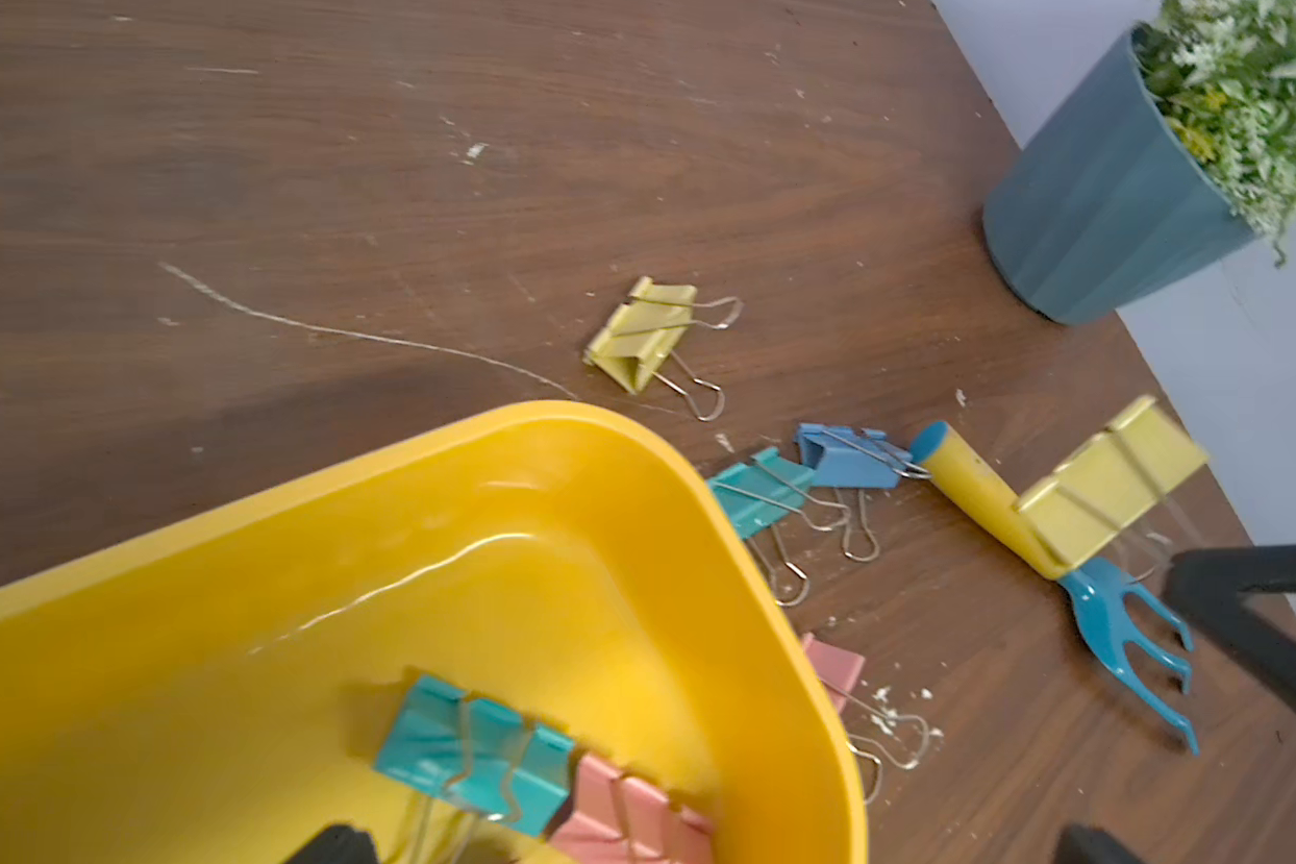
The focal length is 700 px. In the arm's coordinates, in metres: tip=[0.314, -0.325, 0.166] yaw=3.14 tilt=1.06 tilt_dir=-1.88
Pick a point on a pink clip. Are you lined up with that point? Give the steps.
Pink clip: at (840, 664)
Spot straight below the gripper: (475, 850)
Gap right in the picture ≈ 0.127 m
Gap up in the picture ≈ 0.059 m
Picture right, in the arm's axes = (cos(yaw), sin(yaw)) = (cos(3.14), sin(3.14)) = (-1.000, 0.002)
Picture up, in the arm's axes = (-sin(yaw), cos(yaw)) = (-0.002, -1.000)
Move = gap right * picture right + gap up * picture up = 0.127 * (-1.000, 0.002) + 0.059 * (-0.002, -1.000) = (-0.127, -0.059) m
Goal = tip + move = (0.314, -0.325) + (-0.127, -0.059) = (0.187, -0.384) m
Distance to move = sqrt((-0.127)^2 + (-0.059)^2) = 0.140 m
Lined up (within 0.02 m)? 0.140 >= 0.02, so no
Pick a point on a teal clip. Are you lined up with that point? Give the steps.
Teal clip: at (465, 750)
Spot straight below the gripper: (475, 850)
Gap right in the picture ≈ -0.010 m
Gap up in the picture ≈ 0.022 m
Picture right, in the arm's axes = (cos(yaw), sin(yaw)) = (cos(3.14), sin(3.14)) = (-1.000, 0.002)
Picture up, in the arm's axes = (-sin(yaw), cos(yaw)) = (-0.002, -1.000)
Move = gap right * picture right + gap up * picture up = -0.010 * (-1.000, 0.002) + 0.022 * (-0.002, -1.000) = (0.010, -0.022) m
Goal = tip + move = (0.314, -0.325) + (0.010, -0.022) = (0.324, -0.347) m
Distance to move = sqrt(0.010^2 + (-0.022)^2) = 0.024 m
Lined up (within 0.02 m)? 0.024 >= 0.02, so no
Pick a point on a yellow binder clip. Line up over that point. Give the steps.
Yellow binder clip: at (631, 347)
Spot straight below the gripper: (475, 850)
Gap right in the picture ≈ 0.035 m
Gap up in the picture ≈ 0.170 m
Picture right, in the arm's axes = (cos(yaw), sin(yaw)) = (cos(3.14), sin(3.14)) = (-1.000, 0.002)
Picture up, in the arm's axes = (-sin(yaw), cos(yaw)) = (-0.002, -1.000)
Move = gap right * picture right + gap up * picture up = 0.035 * (-1.000, 0.002) + 0.170 * (-0.002, -1.000) = (-0.035, -0.170) m
Goal = tip + move = (0.314, -0.325) + (-0.035, -0.170) = (0.279, -0.495) m
Distance to move = sqrt((-0.035)^2 + (-0.170)^2) = 0.174 m
Lined up before moving (within 0.02 m)? 0.174 >= 0.02, so no
